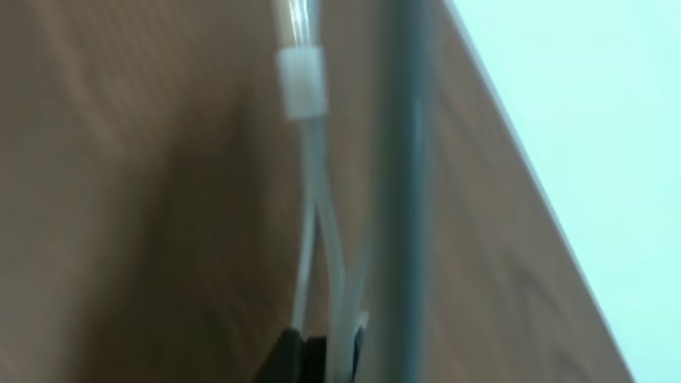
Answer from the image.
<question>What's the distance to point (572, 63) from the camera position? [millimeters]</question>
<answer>420 mm.</answer>
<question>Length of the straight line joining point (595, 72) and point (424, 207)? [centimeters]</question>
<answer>19.1 cm.</answer>
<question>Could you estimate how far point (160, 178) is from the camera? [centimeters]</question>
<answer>24.5 cm.</answer>
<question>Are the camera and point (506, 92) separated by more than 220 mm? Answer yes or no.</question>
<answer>Yes.</answer>
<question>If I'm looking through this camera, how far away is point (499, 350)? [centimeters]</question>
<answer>38.7 cm.</answer>
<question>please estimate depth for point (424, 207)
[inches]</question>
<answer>14.5 in.</answer>
